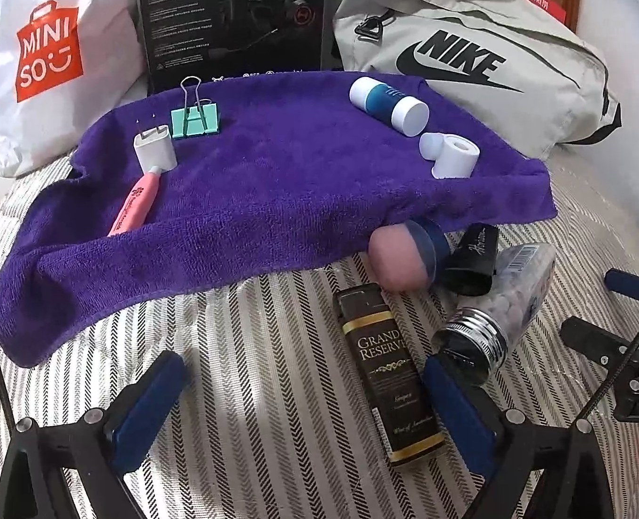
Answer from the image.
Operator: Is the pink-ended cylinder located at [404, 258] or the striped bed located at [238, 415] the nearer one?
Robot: the striped bed
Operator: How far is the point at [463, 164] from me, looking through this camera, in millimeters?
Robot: approx. 175 millimeters
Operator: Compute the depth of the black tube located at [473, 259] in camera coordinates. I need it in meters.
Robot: approx. 0.112 meters
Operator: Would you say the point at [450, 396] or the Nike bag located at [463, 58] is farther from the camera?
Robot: the Nike bag located at [463, 58]
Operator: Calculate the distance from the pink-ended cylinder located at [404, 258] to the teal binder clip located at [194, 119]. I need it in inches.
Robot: approx. 8.0 inches
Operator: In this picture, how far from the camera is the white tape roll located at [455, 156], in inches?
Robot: approx. 6.8 inches
